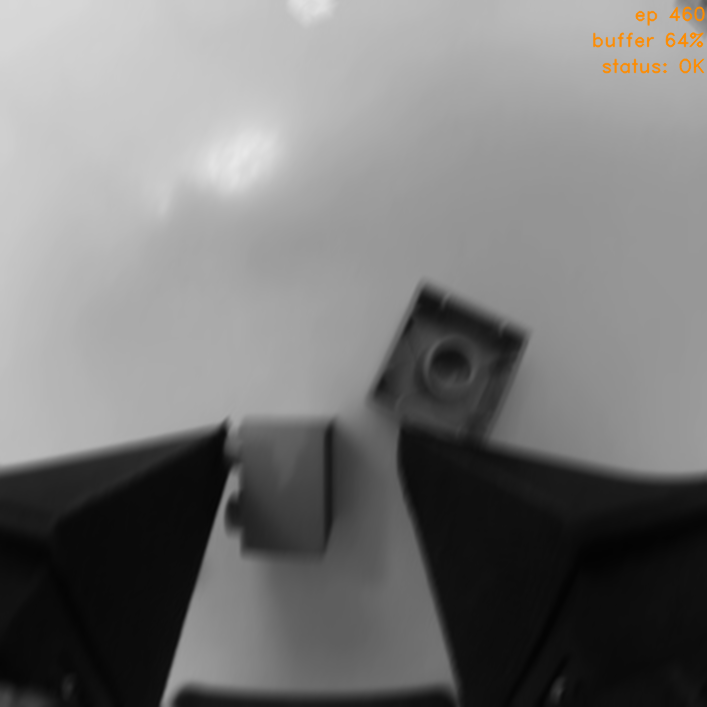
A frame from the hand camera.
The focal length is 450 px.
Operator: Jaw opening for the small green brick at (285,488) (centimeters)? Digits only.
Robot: 2.2
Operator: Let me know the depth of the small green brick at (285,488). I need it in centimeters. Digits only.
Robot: 9.6
